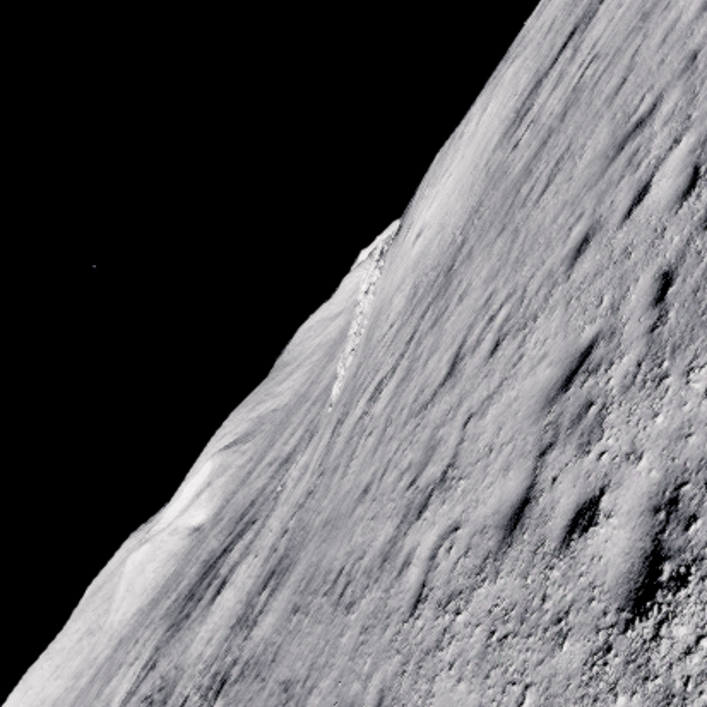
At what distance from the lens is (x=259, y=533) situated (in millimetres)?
35994

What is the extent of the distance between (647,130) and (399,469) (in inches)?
289

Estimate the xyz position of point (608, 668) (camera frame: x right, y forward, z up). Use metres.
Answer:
(1.71, 3.38, -2.10)

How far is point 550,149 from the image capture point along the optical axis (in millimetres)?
12161

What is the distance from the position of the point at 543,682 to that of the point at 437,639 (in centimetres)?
218

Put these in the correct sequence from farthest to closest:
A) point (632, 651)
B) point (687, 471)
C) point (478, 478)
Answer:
point (478, 478) > point (687, 471) > point (632, 651)

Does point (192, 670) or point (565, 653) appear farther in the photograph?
point (192, 670)

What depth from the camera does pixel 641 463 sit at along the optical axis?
4.04m

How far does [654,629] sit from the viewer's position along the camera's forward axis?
10.4 feet

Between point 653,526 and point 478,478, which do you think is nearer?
point 653,526

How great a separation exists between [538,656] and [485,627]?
1016 millimetres

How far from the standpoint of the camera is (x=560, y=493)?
16.2ft

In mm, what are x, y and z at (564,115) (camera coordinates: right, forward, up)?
(5000, 12543, 5597)

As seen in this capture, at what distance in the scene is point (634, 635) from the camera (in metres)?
3.30

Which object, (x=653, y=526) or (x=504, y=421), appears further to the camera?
(x=504, y=421)

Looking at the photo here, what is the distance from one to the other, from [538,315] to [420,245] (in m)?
16.5

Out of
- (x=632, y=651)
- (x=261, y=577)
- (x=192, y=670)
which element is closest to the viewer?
(x=632, y=651)

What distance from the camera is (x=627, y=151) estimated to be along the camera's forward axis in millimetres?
7533

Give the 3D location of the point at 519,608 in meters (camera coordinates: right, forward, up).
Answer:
(1.51, 4.69, -2.30)

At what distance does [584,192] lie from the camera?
8.44 meters

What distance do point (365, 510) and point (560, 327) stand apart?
6.98 metres

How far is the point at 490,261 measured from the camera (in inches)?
487

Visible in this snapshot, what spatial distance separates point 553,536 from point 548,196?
7700mm
